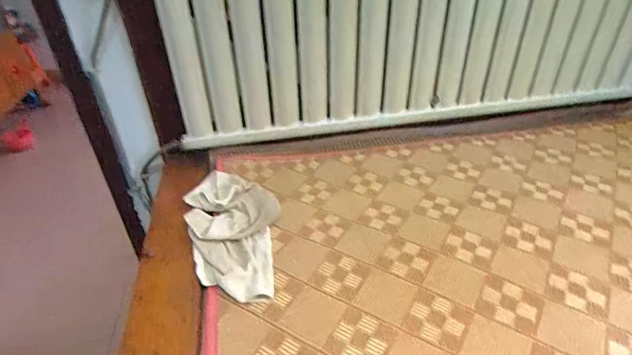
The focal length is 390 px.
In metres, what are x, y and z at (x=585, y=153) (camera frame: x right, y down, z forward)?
(0.780, -0.069, 1.114)

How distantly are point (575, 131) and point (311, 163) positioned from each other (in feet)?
2.81

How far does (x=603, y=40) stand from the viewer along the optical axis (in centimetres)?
115.7

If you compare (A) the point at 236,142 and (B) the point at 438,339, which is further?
(A) the point at 236,142

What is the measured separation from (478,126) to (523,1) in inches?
14.23

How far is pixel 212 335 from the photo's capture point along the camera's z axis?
67.7 cm

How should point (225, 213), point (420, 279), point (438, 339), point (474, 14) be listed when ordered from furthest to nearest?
point (474, 14) → point (225, 213) → point (420, 279) → point (438, 339)

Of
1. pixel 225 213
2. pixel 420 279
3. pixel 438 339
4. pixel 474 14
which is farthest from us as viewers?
pixel 474 14

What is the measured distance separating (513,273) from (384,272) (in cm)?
25.6

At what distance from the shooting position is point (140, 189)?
117.9cm

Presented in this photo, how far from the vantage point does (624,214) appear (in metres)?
0.90

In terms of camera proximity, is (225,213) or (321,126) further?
(321,126)

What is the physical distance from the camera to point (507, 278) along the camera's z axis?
759 millimetres

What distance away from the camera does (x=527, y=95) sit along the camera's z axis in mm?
1205

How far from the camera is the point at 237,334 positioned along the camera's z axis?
67.7cm

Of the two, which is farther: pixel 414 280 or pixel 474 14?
pixel 474 14

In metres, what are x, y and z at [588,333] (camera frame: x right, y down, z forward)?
(0.470, 0.269, 0.665)

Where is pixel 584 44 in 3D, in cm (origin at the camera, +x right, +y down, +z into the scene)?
(80.5, -40.0, 115.7)

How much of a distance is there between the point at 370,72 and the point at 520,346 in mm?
811

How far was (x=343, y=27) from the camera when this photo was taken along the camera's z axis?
1048 millimetres

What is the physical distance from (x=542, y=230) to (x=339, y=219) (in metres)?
0.45

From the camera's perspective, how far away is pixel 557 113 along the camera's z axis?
128.4 centimetres

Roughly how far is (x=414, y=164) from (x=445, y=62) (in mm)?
319
